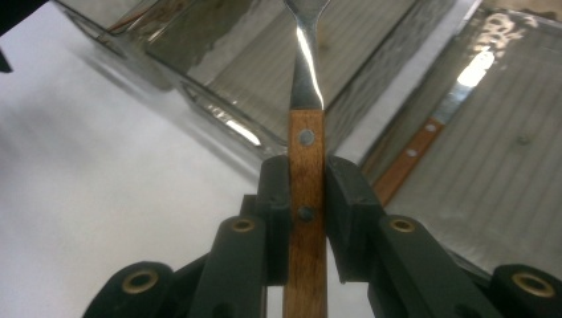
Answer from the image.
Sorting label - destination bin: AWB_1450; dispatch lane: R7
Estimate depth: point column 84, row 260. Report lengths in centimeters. 23.8
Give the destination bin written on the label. AWB_1450
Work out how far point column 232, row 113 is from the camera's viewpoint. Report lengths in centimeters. 18.6
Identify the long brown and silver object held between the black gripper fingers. It is a metal utensil with a riveted wooden handle.
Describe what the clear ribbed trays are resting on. The clear trays are resting on a white surface.
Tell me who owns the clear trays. I can't tell from the photo who owns the clear trays.
